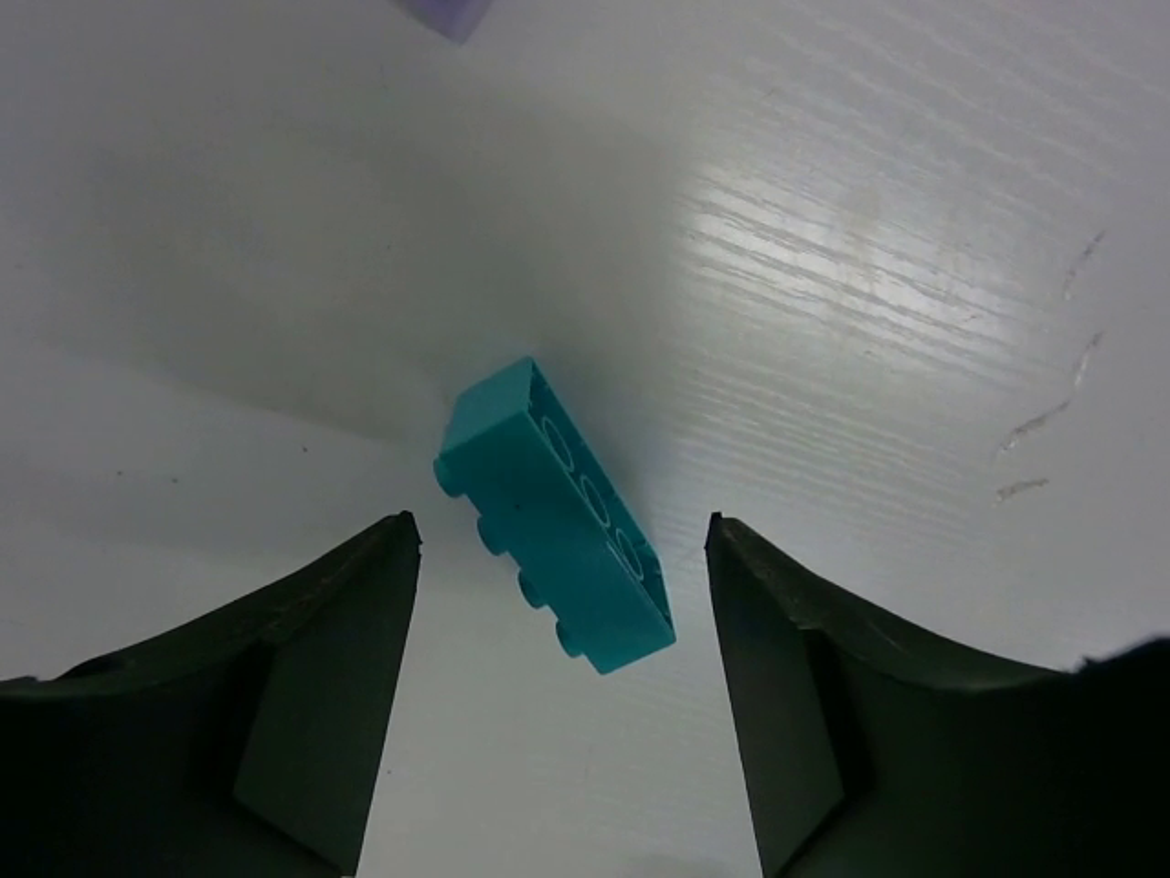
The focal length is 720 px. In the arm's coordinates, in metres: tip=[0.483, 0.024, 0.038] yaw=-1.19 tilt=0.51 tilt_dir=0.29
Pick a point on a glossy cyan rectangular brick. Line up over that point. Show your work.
Glossy cyan rectangular brick: at (554, 516)
Where the gripper would land: (559, 529)
Offset right in the image ≈ -0.001 m
Offset up in the image ≈ 0.007 m
Image right, in the arm's axes = (cos(yaw), sin(yaw)) = (cos(-1.19), sin(-1.19)) = (0.372, -0.928)
Image up, in the arm's axes = (-sin(yaw), cos(yaw)) = (0.928, 0.372)
Move = offset right · image right + offset up · image up = -0.001 · (0.372, -0.928) + 0.007 · (0.928, 0.372) = (0.006, 0.004) m
New position = tip + move = (0.483, 0.024) + (0.006, 0.004) = (0.489, 0.028) m
Distance to move = √(0.006² + 0.004²) = 0.007 m
Lined up before moving (within 0.02 m)? 0.007 < 0.02, so yes
